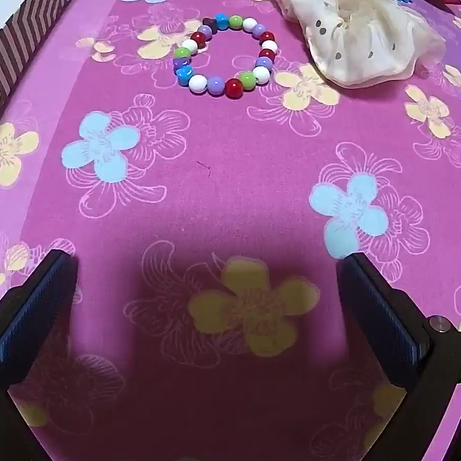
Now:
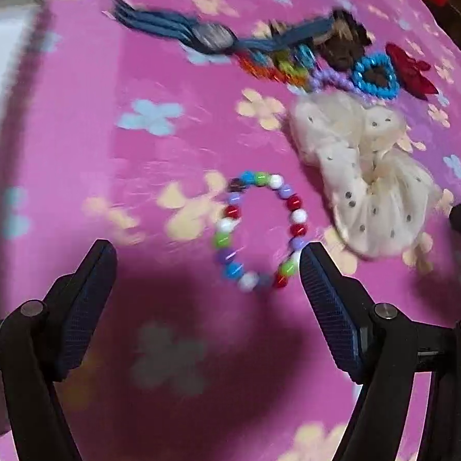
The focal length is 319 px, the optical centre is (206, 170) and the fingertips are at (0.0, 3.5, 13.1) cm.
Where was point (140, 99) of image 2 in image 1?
out of view
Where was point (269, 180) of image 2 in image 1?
[243, 23]
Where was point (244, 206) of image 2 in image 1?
[214, 39]
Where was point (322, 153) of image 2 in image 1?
out of view
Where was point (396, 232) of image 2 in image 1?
[375, 53]
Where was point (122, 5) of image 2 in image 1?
out of view
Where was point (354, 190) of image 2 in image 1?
[325, 20]
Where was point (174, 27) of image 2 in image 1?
out of view
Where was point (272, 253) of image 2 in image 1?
[235, 71]
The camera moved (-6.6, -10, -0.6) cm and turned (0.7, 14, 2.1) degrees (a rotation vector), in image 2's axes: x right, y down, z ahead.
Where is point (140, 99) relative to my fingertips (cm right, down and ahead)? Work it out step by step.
In image 1: out of view, so can't triangulate
Depth by eye ~ 22.1 cm
Right of the camera ~ -4.8 cm
Down from the camera ~ -5.1 cm
Offset = (right, down, depth) - fingertips = (-4.8, -5.1, 22.1) - (0.0, 3.5, 13.1) = (-4.8, -8.6, 9.0) cm
Would the fingertips close on that exact spot? no
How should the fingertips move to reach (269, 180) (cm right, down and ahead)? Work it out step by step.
In image 1: (243, 23)
Lens distortion: too large to triangulate
Depth by eye ~ 19.7 cm
Right of the camera = (x - centre x) * depth / focal length = (269 - 206) * 19.7 / 319 = 3.9 cm
Down from the camera = (y - centre y) * depth / focal length = (180 - 170) * 19.7 / 319 = 0.6 cm
Offset = (right, down, depth) - fingertips = (3.9, 0.6, 19.7) - (0.0, 3.5, 13.1) = (3.9, -2.9, 6.6) cm
Would the fingertips close on that exact spot? no
